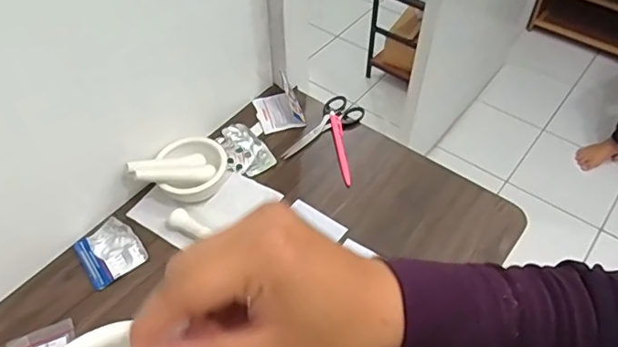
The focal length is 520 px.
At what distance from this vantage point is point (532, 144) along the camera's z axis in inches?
69.26

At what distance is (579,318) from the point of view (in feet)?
0.87

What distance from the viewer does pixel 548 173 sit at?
1711mm

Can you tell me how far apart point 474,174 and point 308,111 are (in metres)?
1.07

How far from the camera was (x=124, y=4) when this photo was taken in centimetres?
71.4

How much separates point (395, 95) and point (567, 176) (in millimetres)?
669

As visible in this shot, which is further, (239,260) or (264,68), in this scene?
(264,68)

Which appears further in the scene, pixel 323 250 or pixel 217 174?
pixel 217 174

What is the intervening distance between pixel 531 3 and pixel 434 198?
1.77m

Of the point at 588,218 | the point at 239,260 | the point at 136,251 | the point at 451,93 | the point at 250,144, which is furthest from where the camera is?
the point at 451,93

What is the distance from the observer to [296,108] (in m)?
0.81

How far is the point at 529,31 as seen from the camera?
2.19m

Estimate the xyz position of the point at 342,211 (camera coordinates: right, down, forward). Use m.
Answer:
(0.045, 0.051, 0.696)

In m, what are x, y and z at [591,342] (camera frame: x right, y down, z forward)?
(0.144, 0.086, 0.262)

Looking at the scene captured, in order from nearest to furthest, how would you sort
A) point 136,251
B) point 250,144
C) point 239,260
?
point 239,260 → point 136,251 → point 250,144

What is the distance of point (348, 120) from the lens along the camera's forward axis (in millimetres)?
807

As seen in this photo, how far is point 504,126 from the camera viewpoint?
181.8 centimetres

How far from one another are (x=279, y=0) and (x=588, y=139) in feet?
5.21

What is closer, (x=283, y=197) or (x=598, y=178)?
(x=283, y=197)

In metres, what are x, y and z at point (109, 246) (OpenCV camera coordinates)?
(-0.258, 0.094, 0.669)

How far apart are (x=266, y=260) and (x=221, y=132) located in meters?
0.60

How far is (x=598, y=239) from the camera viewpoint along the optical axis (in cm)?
157.9

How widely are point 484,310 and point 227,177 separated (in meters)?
0.53
